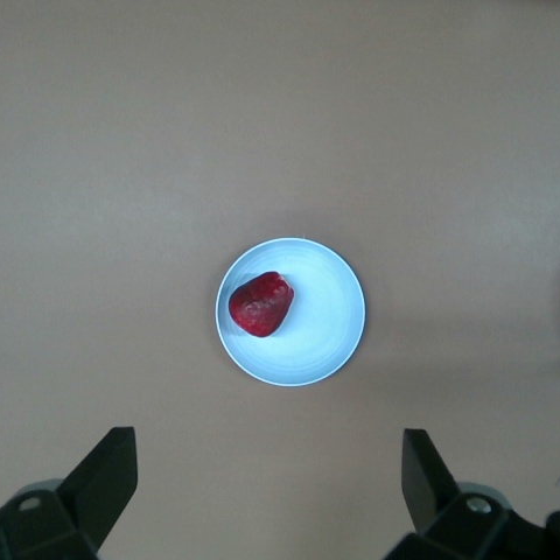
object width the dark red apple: 7.8 centimeters
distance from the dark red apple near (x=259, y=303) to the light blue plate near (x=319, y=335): 11.6 centimeters
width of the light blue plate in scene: 19.8 centimeters
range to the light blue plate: 61.8 centimeters
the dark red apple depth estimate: 54.3 centimeters
